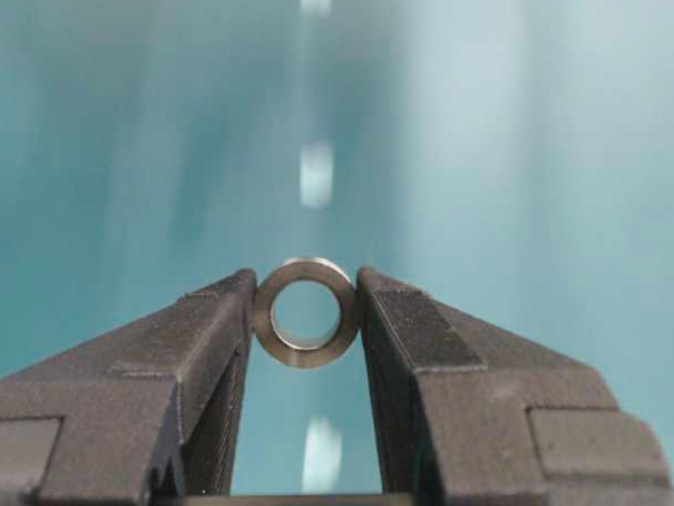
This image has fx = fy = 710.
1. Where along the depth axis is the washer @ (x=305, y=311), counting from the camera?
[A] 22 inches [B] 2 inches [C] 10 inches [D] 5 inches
[C]
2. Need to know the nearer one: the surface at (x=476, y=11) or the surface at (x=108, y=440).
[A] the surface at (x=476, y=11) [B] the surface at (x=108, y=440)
[B]
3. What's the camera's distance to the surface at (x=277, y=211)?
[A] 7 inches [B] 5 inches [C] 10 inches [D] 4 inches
[C]
